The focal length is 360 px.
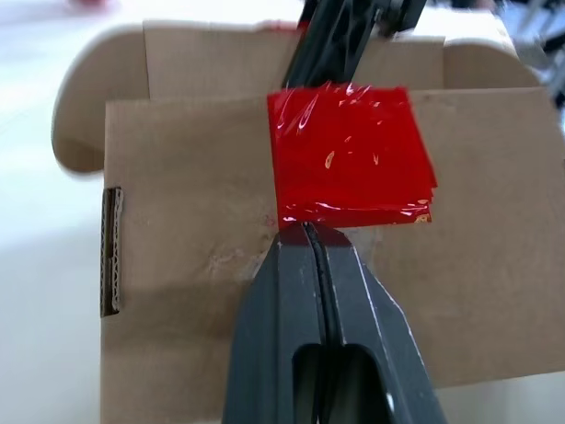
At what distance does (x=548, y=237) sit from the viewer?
111 mm

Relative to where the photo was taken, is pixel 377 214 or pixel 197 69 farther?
pixel 197 69

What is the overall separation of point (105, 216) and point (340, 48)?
10.3cm

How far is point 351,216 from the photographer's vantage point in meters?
0.107

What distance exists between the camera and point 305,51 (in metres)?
0.135

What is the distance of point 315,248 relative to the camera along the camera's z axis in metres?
0.079

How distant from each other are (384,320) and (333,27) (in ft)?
0.371

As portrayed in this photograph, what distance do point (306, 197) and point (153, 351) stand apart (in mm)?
58

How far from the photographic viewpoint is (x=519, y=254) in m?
0.110

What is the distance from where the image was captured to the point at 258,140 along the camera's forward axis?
11.1 cm

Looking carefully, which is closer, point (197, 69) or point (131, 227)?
point (131, 227)

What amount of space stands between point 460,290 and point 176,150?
0.308ft

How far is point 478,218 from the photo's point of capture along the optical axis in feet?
0.369

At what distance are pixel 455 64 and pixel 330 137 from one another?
10.6 cm

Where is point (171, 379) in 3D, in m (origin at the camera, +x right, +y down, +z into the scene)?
(-0.027, 0.040, 0.086)

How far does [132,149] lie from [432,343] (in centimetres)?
10.3

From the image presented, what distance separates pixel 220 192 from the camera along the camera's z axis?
107 millimetres

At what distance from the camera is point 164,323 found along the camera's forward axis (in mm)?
93

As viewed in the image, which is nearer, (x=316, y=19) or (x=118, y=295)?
(x=118, y=295)

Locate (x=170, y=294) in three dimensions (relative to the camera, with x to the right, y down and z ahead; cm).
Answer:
(-3.0, 2.2, 9.6)

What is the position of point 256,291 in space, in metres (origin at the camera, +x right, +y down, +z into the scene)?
(-0.005, 0.016, 0.074)
